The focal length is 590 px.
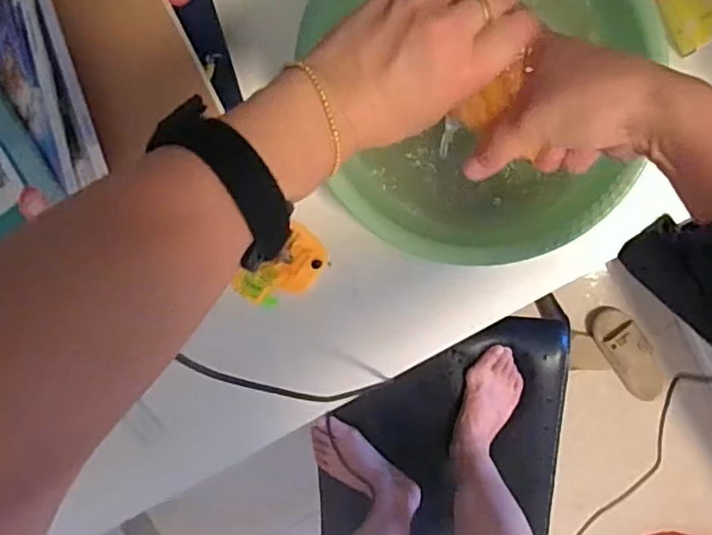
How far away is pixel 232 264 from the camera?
0.827ft

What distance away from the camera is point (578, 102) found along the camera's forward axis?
0.261 m

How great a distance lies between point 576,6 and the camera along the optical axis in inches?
19.01

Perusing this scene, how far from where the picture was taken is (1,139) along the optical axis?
521 mm

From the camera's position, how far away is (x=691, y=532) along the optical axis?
1341 millimetres

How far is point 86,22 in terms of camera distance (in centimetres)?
53.2

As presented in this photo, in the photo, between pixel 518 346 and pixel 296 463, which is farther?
pixel 296 463

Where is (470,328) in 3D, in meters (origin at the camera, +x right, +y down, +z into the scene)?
(0.119, 0.062, 0.585)

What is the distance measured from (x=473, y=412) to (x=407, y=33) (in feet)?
2.351

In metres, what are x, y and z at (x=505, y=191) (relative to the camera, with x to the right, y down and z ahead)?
(0.133, -0.066, 0.495)

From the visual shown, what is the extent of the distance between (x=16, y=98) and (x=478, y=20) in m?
0.394

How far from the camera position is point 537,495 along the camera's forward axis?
0.928 metres

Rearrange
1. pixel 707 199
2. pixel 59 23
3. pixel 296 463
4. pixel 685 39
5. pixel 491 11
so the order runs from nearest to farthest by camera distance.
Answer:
1. pixel 707 199
2. pixel 491 11
3. pixel 685 39
4. pixel 59 23
5. pixel 296 463

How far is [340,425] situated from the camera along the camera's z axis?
0.975 meters

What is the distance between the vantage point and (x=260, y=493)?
5.121ft

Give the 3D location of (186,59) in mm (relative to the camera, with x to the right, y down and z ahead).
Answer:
(-139, -178, 533)

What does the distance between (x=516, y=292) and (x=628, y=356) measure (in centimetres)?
80.1

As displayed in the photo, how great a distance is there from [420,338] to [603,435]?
91.0 centimetres

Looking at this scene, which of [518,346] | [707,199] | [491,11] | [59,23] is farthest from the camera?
[518,346]

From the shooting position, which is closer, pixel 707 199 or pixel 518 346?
pixel 707 199

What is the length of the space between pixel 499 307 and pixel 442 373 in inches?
15.55

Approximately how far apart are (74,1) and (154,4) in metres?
0.063

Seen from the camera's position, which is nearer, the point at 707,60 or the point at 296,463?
the point at 707,60
